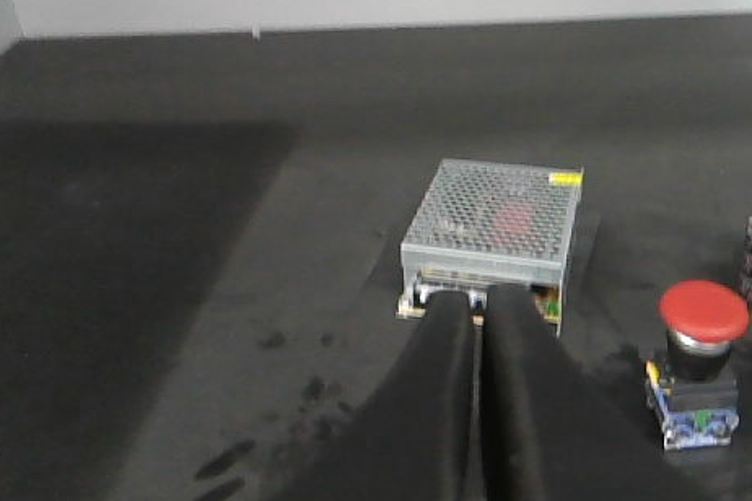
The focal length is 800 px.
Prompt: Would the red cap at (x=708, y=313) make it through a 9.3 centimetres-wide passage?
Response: yes

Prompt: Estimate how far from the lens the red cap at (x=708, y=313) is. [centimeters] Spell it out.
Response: thirty-six centimetres

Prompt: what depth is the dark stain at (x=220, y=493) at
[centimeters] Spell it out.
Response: thirty-seven centimetres

